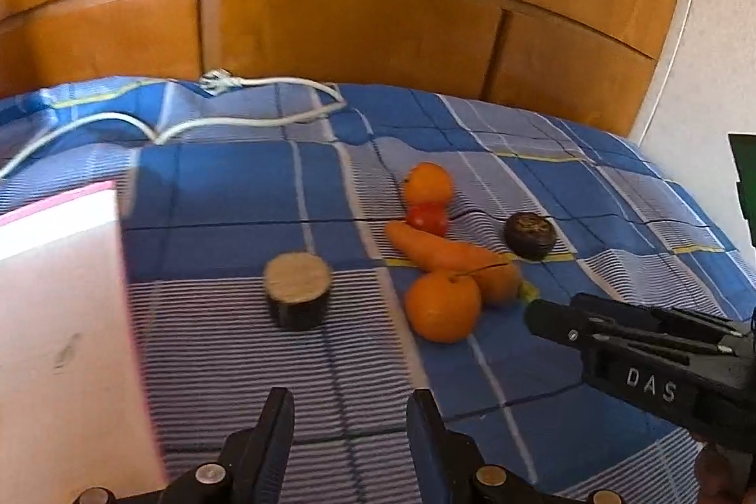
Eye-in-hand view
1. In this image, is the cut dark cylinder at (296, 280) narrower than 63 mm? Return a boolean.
True
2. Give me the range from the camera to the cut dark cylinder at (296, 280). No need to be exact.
19 cm.
